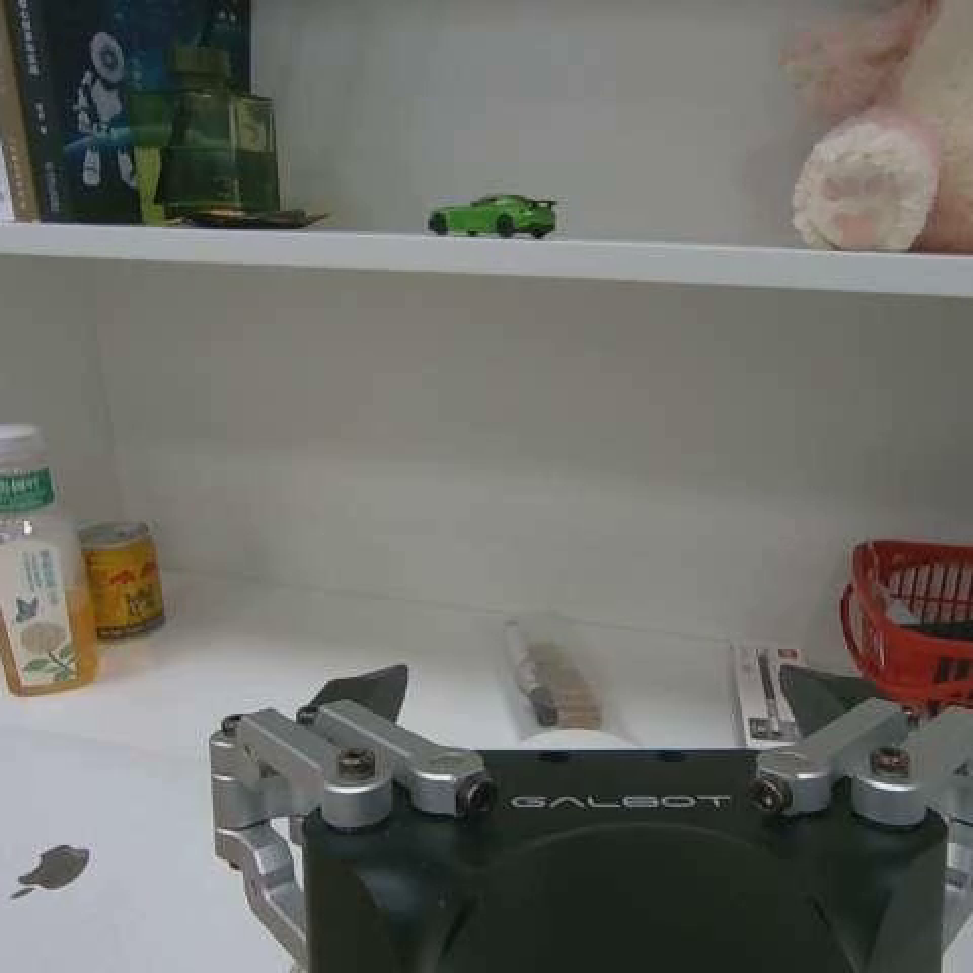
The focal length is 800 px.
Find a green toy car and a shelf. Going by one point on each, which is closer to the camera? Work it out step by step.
Green toy car: pixel (493, 215), depth ≈ 46.4 cm
Shelf: pixel (714, 266), depth ≈ 40.0 cm
Depths: 40.0 < 46.4
Answer: shelf
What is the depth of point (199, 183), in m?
0.561
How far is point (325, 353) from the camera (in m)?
0.722
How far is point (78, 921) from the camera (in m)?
0.404
